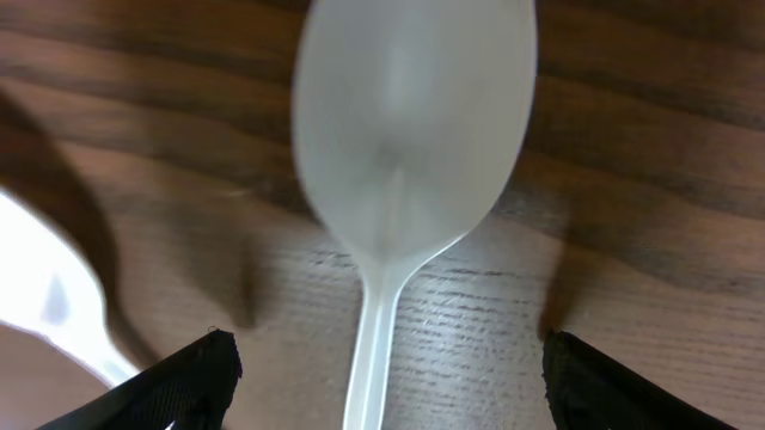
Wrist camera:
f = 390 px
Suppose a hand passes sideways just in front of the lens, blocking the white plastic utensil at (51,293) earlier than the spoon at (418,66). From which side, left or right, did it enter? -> left
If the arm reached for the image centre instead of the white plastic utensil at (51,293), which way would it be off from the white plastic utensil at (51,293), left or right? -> right
